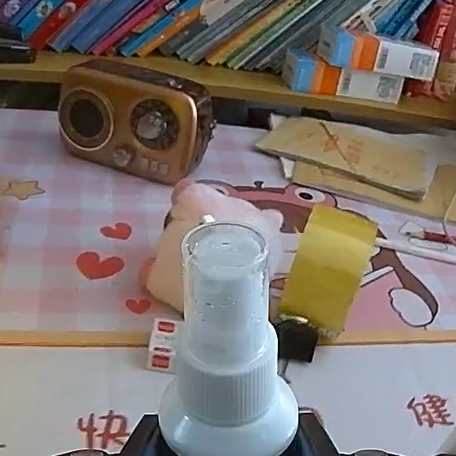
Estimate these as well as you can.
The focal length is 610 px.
Picture-wise, does getting the brown radio to the pink plush require moving it down or up?

Down

Would the brown radio be narrow enough for fingers opened to 0.22 m? Yes or no?

Yes

Which way should someone move the brown radio so it appears centred left-to-right in the photo, with the camera unchanged?

Right

